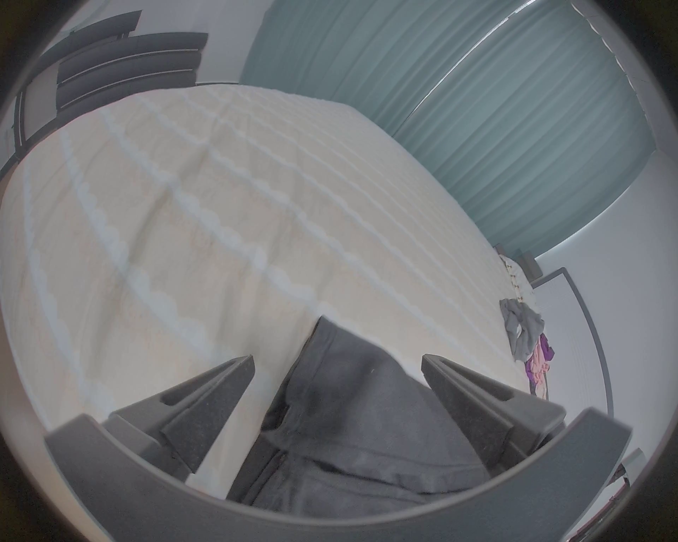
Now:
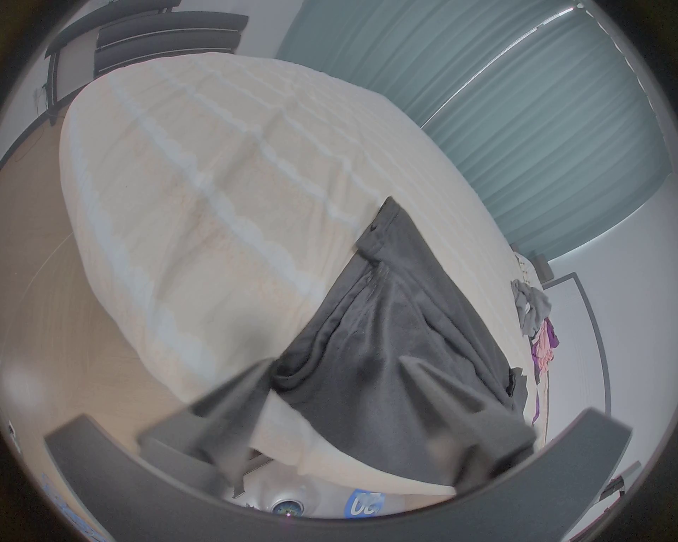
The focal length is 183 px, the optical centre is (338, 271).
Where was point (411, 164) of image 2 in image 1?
[375, 199]
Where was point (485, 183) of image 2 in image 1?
[465, 184]
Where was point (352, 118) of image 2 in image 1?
[294, 150]
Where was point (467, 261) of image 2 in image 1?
[448, 319]
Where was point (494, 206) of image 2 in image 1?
[477, 208]
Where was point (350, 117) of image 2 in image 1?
[291, 149]
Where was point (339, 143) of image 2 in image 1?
[258, 210]
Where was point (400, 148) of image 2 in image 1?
[361, 177]
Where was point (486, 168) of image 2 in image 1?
[465, 170]
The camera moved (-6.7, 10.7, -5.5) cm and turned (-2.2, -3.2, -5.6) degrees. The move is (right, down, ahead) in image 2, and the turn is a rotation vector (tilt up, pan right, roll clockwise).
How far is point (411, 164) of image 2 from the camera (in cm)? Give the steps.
In image 1: (375, 199)
Lens distortion: too large to triangulate
Depth ~ 36.9 cm
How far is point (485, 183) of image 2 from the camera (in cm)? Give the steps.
In image 1: (465, 184)
Lens distortion: too large to triangulate
Depth ~ 118.6 cm
